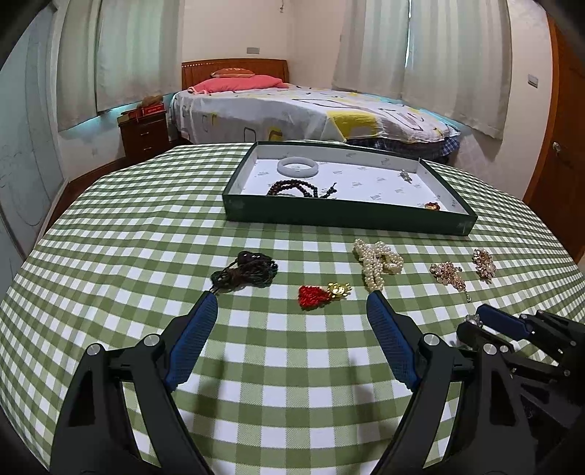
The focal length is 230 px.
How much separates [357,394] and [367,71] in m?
2.207

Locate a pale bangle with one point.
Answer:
[297,166]

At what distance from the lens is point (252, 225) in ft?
0.809

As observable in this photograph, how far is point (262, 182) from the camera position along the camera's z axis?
0.325 metres

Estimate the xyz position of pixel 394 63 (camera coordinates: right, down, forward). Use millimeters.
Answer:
(833, -1420, 1300)

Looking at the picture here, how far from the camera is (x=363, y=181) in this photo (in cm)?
34.8

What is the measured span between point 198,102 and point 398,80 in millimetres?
1581

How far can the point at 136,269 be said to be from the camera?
18.4 cm

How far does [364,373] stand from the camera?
12.7 cm

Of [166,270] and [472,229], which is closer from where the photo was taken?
[166,270]

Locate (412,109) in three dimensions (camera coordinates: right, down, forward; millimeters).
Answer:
(936, -992, 1376)

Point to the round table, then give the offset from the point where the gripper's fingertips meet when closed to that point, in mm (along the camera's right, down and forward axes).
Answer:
(110, 256), offset (-208, -12, 63)

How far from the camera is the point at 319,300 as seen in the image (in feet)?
0.556

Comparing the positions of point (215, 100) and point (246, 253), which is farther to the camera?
point (215, 100)

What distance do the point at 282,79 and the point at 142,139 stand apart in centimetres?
184.7

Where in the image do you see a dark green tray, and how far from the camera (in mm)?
(328, 219), 244 mm

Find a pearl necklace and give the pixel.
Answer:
(376, 261)

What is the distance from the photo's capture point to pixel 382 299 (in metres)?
0.101

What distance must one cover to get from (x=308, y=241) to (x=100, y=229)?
28.5 centimetres

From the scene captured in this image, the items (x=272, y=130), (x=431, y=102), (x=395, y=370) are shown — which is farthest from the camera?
(x=431, y=102)

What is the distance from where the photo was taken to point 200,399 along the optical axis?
0.106 m
